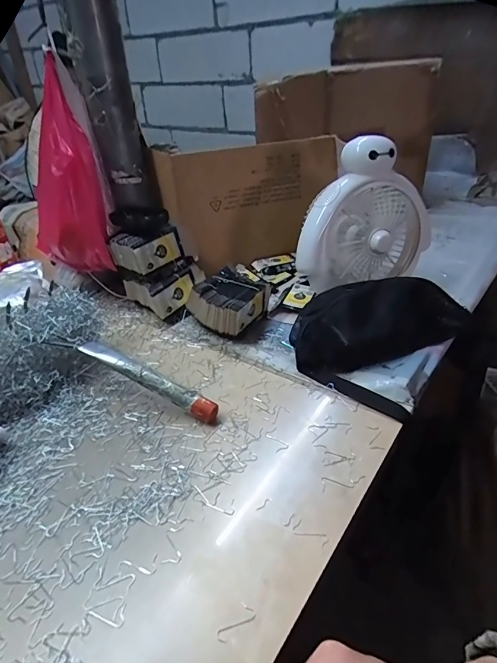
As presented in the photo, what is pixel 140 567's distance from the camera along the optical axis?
0.37m

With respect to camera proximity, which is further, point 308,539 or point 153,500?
point 153,500

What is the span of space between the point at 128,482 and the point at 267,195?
62.0cm

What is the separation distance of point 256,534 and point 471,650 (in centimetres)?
18.7

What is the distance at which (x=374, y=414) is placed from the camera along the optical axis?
1.696 ft

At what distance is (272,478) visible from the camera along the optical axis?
44.6cm

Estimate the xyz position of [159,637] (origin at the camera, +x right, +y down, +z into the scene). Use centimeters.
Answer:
(-7.1, 24.6, 32.8)

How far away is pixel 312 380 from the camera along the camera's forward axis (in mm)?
577

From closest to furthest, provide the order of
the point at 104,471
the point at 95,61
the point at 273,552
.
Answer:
the point at 273,552 < the point at 104,471 < the point at 95,61

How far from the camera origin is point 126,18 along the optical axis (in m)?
2.13

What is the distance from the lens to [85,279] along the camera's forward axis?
32.13 inches

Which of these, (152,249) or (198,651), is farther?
(152,249)

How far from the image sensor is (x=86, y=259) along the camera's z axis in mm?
740

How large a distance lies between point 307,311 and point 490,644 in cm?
42.7

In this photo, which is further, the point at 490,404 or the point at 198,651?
the point at 490,404

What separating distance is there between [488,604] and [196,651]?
0.83 m

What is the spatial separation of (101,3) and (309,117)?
26.14 inches

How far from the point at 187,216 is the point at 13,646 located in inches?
26.69

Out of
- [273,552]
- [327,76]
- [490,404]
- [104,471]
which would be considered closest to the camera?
[273,552]

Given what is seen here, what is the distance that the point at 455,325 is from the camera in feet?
2.01

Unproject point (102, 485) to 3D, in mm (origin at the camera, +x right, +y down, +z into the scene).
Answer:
(-162, 171, 451)

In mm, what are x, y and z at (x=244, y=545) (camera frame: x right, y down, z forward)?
(-4, 204, 387)

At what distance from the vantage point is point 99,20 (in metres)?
0.63
